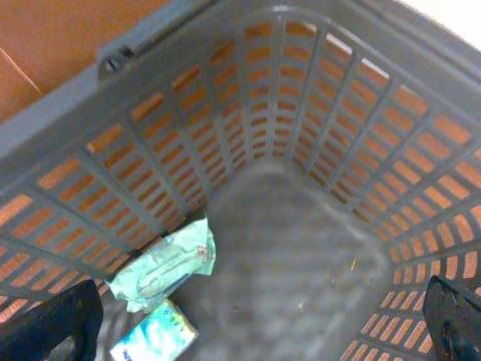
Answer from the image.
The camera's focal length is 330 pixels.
From the camera's perspective on the wrist, up or down to point at the grey crate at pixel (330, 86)? up
How far should the hand move laterally to line up with the green packet at pixel (180, 257), in cm? Positive means left. 9.0
Does aligning the hand with the grey crate involve moving right? True or false? True
Range to the green packet at pixel (180, 257), in cm? 34.8
How much approach distance remains between the fingertips and the grey crate, in cm? 22.6
